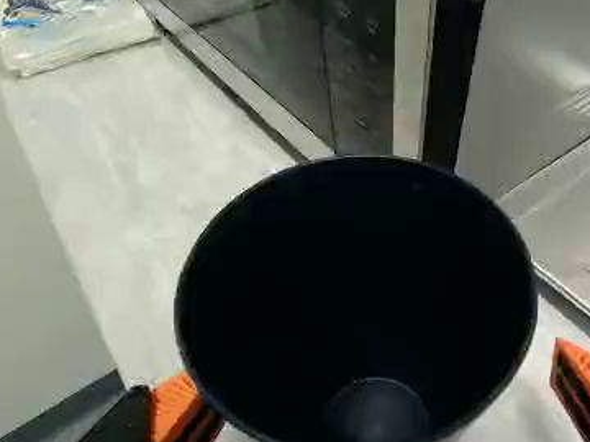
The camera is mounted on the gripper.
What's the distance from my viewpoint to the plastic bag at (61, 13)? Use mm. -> about 574 millimeters
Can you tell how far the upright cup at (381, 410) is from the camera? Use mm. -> about 200 millimeters
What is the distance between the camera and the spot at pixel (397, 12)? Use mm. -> about 166 millimeters
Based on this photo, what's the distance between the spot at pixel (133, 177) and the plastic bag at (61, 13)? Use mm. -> about 289 millimeters
